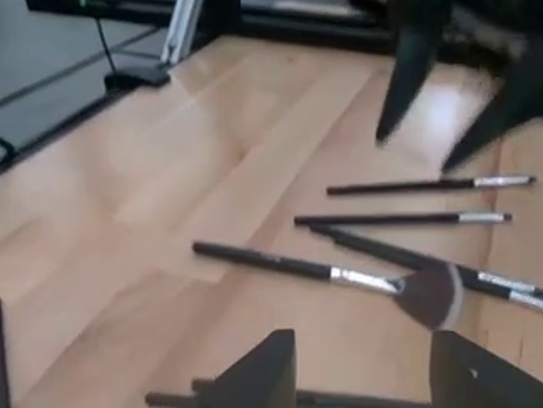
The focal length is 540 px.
Is the separation between the brush at (x=426, y=291) and the tool tip below 10 cm?

no

How far forward until the jaws are level with the silver ferrule at (x=348, y=276)?

18 cm

Would the tool's pointing direction hit within 2.6 cm of the silver ferrule at (x=348, y=276)?

no

